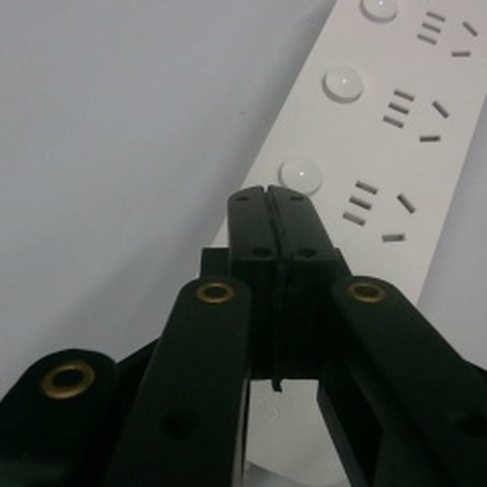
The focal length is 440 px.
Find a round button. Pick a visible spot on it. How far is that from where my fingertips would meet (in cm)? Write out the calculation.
Where the fingertips would meet: at (272, 251), depth ≈ 11.2 cm
Round button: at (301, 175), depth ≈ 15.4 cm
Ahead = object depth − fingertip depth = 15.4 − 11.2 = 4.2 cm
Right of the fingertips ≈ 1.4 cm
Down from the fingertips ≈ -2.6 cm
Total distance = √(ahead² + right² + down²) = √(4.2² + 1.4² + (-2.6)²) = 5.1 cm
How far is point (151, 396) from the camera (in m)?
0.055
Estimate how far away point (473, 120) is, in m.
0.164
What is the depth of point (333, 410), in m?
0.077
